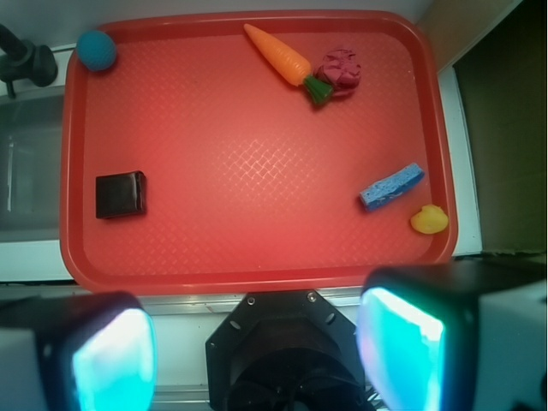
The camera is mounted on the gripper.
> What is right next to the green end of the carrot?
A pinkish-red, bumpy round object
> Estimate the true distance between the spot at pixel (163, 63) and the small matte black box seen at (120, 194). [cm] Reply in plain English.
I'd say 15.1 cm.
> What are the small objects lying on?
A red tray
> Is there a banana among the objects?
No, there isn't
> distance from camera to the spot at pixel (130, 145)? [cm] Reply in plain English.
29.2 cm.
> Is the small matte black box seen at (120, 194) less than 50 cm out from the lens?
yes
> Length of the straight line joining the spot at pixel (277, 128) and the spot at pixel (205, 142)? [cm] Reply in plain English.
Roughly 7.7 cm in a straight line.
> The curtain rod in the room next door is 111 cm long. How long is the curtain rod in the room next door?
The curtain rod is 111 cm long.
